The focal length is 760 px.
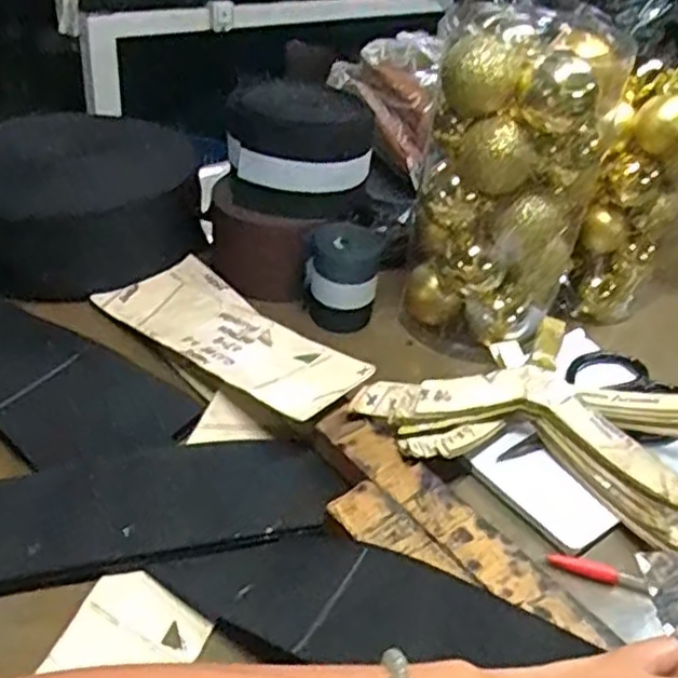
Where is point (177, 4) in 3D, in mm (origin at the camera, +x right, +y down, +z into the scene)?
(-313, -648, 1474)

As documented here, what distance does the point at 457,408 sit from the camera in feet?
1.771

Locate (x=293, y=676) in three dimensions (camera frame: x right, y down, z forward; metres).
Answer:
(-0.020, 0.148, 0.329)

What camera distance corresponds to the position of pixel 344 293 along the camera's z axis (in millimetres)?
663

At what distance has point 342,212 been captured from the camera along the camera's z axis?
699 millimetres

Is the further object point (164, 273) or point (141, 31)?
point (141, 31)

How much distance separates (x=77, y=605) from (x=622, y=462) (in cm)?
36.9

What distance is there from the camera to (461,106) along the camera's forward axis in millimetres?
561

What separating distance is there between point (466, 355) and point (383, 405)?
0.156m

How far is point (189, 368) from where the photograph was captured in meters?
0.600

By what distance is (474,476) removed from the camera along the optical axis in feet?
1.800

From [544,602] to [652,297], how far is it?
43.9 cm

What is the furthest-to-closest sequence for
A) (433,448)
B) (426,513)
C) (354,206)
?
(354,206) > (433,448) > (426,513)

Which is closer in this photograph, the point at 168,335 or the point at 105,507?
the point at 105,507

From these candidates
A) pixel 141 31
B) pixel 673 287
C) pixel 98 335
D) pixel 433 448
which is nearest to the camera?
pixel 433 448

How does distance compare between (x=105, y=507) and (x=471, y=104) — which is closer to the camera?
(x=105, y=507)

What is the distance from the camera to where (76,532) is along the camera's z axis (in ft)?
1.516

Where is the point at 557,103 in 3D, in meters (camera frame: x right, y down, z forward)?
(0.153, -0.165, 0.528)

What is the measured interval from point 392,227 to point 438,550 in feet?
1.199

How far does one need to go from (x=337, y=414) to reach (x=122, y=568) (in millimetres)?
170

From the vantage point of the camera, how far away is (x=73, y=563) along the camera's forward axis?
17.83 inches

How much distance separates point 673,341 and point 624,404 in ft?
0.651

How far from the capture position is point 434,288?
26.12 inches
